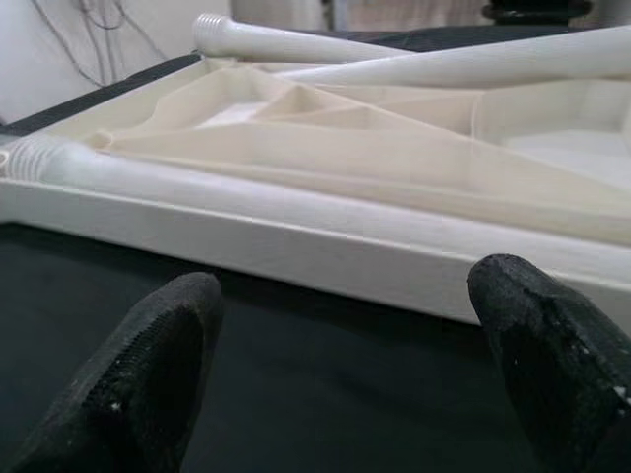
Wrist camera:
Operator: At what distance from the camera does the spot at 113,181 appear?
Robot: About 24.2 cm
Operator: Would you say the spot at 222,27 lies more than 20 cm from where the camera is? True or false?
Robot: True
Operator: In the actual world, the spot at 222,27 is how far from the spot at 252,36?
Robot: About 3.9 cm
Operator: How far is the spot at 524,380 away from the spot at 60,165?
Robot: About 27.9 cm
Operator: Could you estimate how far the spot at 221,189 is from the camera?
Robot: About 21.1 cm
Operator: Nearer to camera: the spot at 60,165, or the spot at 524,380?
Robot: The spot at 524,380
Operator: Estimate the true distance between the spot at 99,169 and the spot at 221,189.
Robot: About 9.5 cm
